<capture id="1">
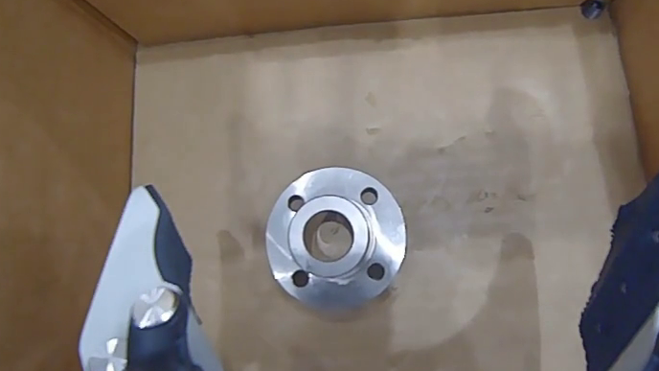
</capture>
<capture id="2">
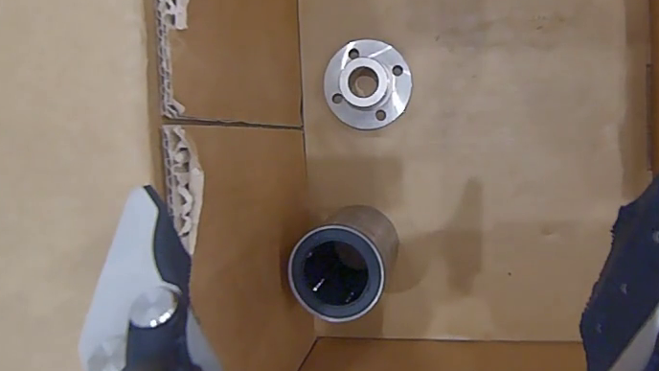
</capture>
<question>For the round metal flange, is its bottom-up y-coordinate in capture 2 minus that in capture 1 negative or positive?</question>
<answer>positive</answer>
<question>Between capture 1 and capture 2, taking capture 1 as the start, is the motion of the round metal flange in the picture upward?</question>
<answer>yes</answer>
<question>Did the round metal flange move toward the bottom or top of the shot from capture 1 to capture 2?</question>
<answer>top</answer>
